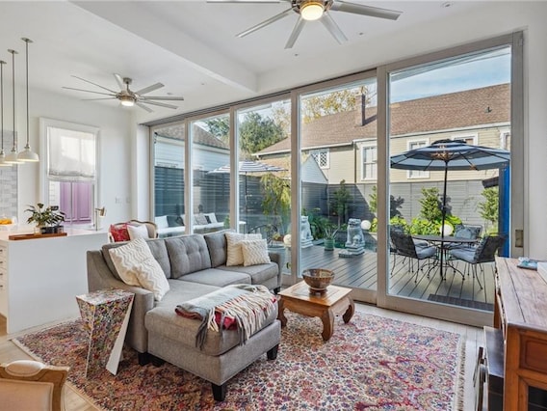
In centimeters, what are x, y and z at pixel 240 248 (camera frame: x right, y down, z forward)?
(-45, 57, 391)

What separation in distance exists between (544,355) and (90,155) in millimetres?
6533

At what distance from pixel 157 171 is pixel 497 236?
5.86 metres

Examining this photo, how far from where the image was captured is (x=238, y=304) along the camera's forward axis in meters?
2.15

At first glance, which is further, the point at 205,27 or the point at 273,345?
the point at 205,27

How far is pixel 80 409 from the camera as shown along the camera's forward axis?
1.82 m

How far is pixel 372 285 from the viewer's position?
386 centimetres

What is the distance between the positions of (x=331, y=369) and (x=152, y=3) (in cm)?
369

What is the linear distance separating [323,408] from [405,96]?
3331 mm

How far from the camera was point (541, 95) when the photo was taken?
2.84 m

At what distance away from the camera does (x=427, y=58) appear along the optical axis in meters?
3.38

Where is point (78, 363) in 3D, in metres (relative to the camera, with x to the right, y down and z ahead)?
(-1.56, 1.26, 2.30)

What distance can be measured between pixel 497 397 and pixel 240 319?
139cm

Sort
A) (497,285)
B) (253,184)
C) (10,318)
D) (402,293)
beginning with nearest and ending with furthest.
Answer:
(497,285) < (10,318) < (402,293) < (253,184)

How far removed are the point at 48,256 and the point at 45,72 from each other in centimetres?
284

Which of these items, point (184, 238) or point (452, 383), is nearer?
point (452, 383)

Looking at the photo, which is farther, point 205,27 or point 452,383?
point 205,27

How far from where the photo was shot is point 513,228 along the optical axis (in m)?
2.99

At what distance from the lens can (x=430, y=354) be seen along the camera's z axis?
101 inches

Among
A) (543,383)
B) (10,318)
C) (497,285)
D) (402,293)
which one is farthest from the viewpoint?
(402,293)

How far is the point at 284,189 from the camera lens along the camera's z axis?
4.58 metres

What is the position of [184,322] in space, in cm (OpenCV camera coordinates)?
(-61, 80, 200)

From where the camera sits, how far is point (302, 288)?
313 cm
